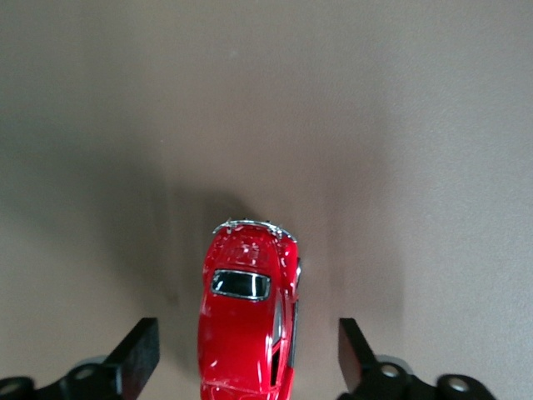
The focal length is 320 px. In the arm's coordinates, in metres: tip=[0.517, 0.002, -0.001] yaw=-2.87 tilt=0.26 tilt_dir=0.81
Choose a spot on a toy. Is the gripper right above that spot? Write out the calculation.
Toy: at (251, 274)
Going straight down, the gripper lands at: (248, 325)
Error right in the picture: about 0.009 m
Error up in the picture: about 0.041 m
Picture right, in the arm's axes = (cos(yaw), sin(yaw)) = (cos(-2.87), sin(-2.87)) = (-0.963, -0.268)
Picture up, in the arm's axes = (-sin(yaw), cos(yaw)) = (0.268, -0.963)
Move = error right * picture right + error up * picture up = 0.009 * (-0.963, -0.268) + 0.041 * (0.268, -0.963) = (0.002, -0.042) m
New position = tip + move = (0.517, 0.002) + (0.002, -0.042) = (0.519, -0.040) m
Length of the move = sqrt(0.002^2 + (-0.042)^2) = 0.042 m
Lined up (within 0.02 m)? 0.042 >= 0.02, so no
